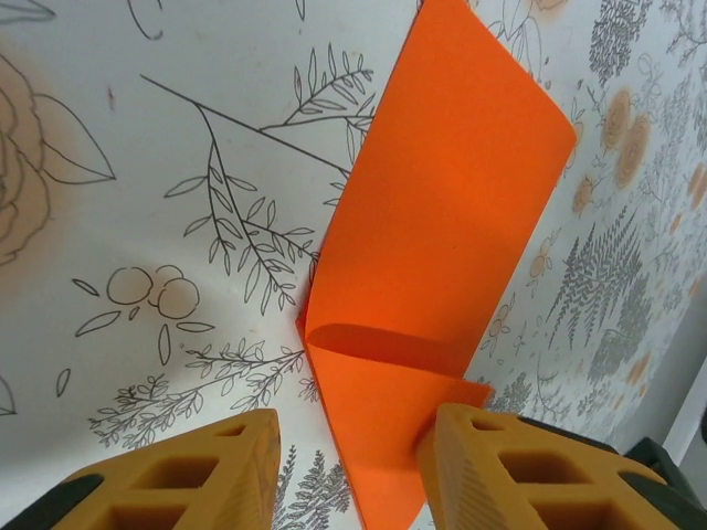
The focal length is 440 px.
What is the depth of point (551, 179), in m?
0.185
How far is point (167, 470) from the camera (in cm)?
7.2
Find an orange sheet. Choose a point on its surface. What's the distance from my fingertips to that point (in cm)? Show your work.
Where the fingertips would meet: at (357, 427), depth ≈ 9.3 cm
Orange sheet: at (460, 165), depth ≈ 13.9 cm
Forward = object depth - fingertip depth = 13.9 - 9.3 = 4.6 cm
Right of the fingertips ≈ 3.4 cm
Down from the fingertips ≈ -6.7 cm
Straight-line distance = √(forward² + right² + down²) = √(4.6² + 3.4² + (-6.7)²) = 8.8 cm
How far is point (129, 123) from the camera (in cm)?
7.5
